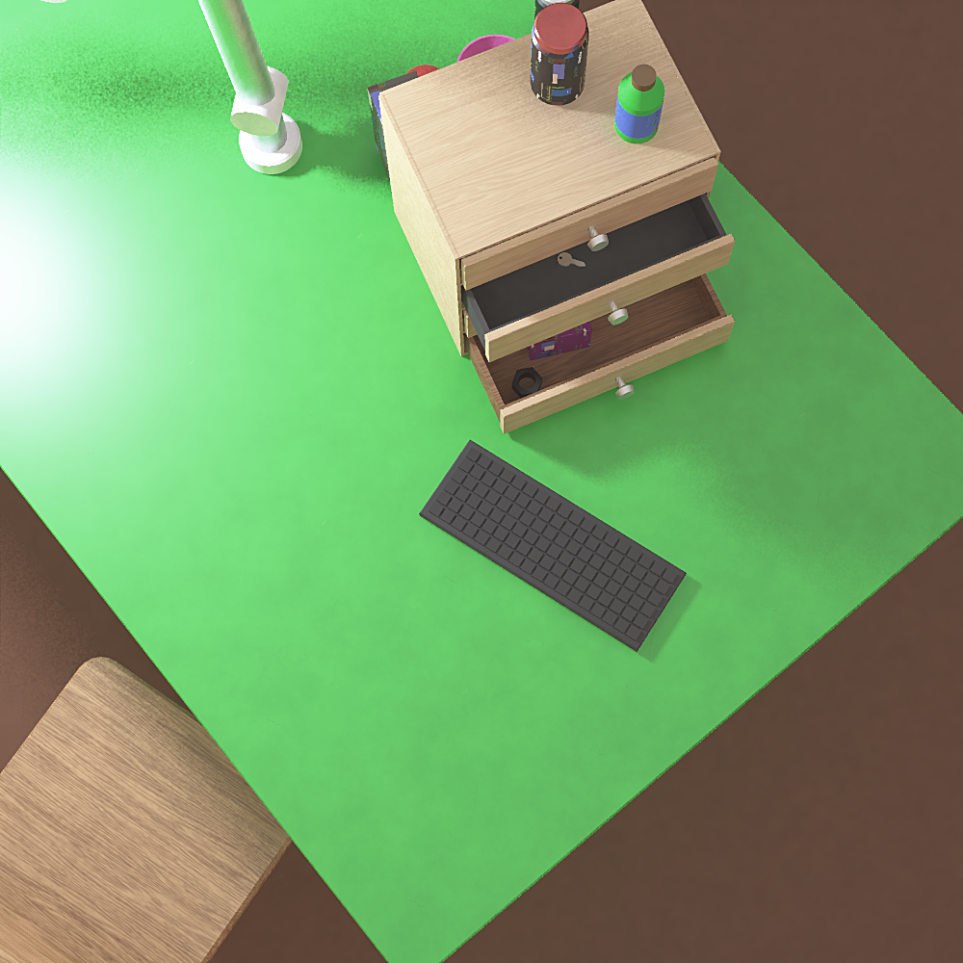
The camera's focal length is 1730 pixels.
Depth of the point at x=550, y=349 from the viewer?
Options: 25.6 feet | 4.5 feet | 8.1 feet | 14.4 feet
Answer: 8.1 feet
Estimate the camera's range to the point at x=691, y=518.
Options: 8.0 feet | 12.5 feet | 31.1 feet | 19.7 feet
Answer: 8.0 feet
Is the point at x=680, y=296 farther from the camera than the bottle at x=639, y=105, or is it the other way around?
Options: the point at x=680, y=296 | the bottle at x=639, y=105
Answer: the point at x=680, y=296
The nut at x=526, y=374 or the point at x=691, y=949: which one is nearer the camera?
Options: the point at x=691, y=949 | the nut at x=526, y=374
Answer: the nut at x=526, y=374
